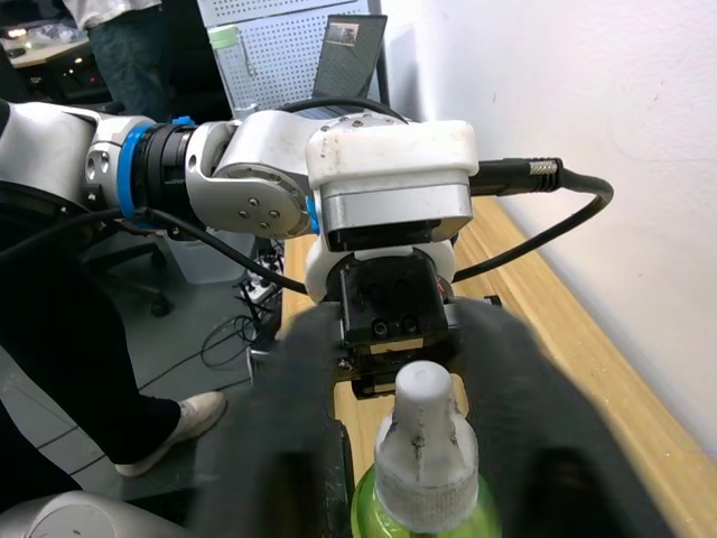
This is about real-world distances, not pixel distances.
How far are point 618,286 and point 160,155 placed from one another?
37.9 cm

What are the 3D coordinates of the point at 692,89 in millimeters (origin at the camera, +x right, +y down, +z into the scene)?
(215, -116, 274)

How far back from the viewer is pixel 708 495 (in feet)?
0.88

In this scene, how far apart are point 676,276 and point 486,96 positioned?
14.59 inches

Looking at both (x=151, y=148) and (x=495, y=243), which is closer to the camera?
(x=151, y=148)

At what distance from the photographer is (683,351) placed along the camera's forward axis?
324 millimetres

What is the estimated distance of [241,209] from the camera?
0.23 metres

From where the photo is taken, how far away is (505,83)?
52.9cm

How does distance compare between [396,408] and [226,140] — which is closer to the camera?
[396,408]

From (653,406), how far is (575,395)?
317mm

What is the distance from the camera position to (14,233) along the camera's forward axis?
0.24 meters

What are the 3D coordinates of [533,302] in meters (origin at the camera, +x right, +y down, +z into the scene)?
(0.169, 0.031, 0.419)

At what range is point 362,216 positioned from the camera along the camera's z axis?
0.11 m

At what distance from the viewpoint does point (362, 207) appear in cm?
11.4

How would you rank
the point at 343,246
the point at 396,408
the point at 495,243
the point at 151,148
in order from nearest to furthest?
the point at 396,408 → the point at 343,246 → the point at 151,148 → the point at 495,243

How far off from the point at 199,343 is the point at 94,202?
3.524 ft

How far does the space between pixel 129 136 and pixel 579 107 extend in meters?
0.37

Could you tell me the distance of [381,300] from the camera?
0.12 meters

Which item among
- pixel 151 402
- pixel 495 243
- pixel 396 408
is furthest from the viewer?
pixel 151 402

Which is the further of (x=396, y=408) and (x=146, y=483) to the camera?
(x=146, y=483)

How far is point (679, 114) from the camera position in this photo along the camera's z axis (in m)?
0.29

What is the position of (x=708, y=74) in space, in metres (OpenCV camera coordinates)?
(0.215, -0.120, 0.263)
